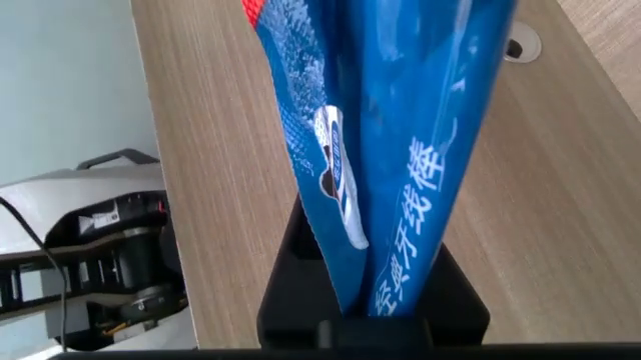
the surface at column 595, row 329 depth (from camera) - 11 in
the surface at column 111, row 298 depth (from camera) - 31 in
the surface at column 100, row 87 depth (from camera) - 43 in
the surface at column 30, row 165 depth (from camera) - 39 in
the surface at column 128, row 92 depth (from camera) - 43 in
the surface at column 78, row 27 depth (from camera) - 45 in
